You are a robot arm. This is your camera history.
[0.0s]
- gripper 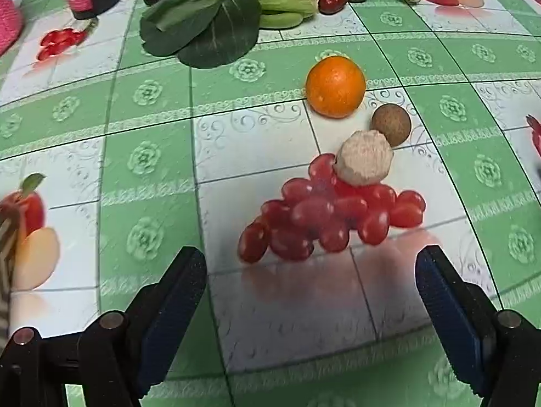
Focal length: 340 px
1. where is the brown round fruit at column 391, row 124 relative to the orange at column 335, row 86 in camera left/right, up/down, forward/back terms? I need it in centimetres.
2.9 to the right, then 2.0 down, then 0.1 back
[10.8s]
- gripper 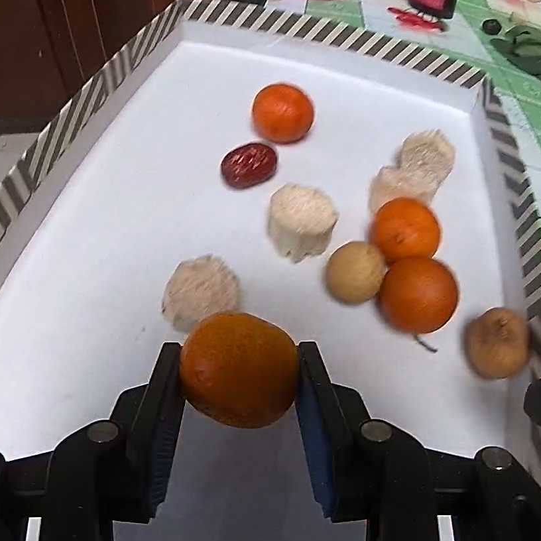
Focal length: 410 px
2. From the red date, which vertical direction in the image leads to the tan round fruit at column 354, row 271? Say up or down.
down
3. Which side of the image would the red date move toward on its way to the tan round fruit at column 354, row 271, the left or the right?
right
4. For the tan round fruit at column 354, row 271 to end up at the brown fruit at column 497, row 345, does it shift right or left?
right
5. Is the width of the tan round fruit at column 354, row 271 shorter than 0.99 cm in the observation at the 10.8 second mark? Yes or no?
No.
